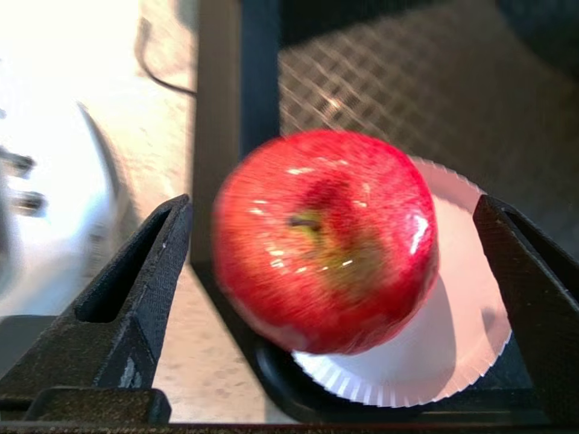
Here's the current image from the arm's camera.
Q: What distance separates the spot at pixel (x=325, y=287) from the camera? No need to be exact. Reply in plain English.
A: That's 0.11 m.
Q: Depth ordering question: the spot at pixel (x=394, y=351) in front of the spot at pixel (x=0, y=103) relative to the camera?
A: Yes.
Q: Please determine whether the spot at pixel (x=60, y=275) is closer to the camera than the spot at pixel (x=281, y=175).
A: No.
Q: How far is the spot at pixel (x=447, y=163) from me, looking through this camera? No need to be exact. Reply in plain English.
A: Roughly 0.19 m from the viewpoint.
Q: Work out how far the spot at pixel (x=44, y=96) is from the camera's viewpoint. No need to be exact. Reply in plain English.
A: The spot at pixel (x=44, y=96) sits about 0.20 m away.
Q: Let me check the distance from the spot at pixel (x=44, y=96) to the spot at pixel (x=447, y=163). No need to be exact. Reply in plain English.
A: ~0.20 m
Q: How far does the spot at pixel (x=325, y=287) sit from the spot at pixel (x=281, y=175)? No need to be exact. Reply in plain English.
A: About 0.04 m.
